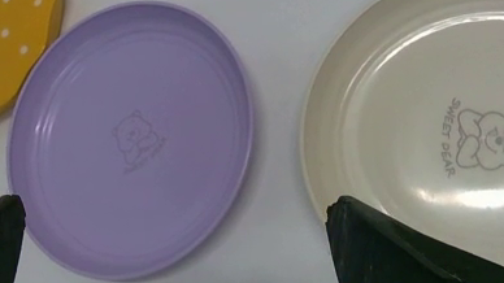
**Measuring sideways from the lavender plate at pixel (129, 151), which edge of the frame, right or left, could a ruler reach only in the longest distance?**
right

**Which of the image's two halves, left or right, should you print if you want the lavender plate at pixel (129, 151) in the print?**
left

